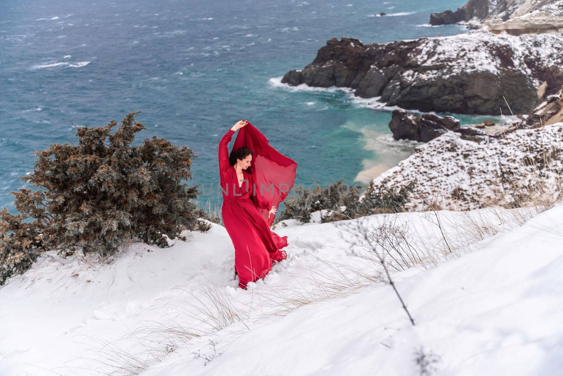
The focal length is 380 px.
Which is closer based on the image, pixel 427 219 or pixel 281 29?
pixel 427 219

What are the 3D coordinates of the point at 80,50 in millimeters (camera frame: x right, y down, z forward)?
(-26275, -17885, 49500)

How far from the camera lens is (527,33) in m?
31.7

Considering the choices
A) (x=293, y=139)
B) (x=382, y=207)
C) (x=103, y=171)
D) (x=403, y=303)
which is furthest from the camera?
(x=293, y=139)

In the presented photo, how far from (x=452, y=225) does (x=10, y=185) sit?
2446 cm

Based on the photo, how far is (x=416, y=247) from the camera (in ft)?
13.3

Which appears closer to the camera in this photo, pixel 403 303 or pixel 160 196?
pixel 403 303

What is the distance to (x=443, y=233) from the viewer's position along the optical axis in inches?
160

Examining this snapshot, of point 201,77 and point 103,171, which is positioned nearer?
point 103,171

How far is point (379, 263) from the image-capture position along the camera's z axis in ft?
12.2

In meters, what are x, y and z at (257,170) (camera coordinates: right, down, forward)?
(-0.34, -0.25, 5.32)

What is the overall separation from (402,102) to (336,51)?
31.4 ft

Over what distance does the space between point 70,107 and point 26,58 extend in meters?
20.7

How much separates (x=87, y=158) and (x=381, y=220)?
4507 mm

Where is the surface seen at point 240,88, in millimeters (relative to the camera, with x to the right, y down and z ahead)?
(-3956, -9693, 36875)

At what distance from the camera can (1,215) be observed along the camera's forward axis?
5.73 m

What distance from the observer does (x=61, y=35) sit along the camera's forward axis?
186 ft

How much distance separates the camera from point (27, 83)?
125 ft

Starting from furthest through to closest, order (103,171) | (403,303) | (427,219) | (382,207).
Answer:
(382,207), (103,171), (427,219), (403,303)

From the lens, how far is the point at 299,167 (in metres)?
24.0

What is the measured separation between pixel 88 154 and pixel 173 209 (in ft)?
4.76

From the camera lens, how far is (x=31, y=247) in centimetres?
553

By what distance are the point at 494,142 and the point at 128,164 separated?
1215cm
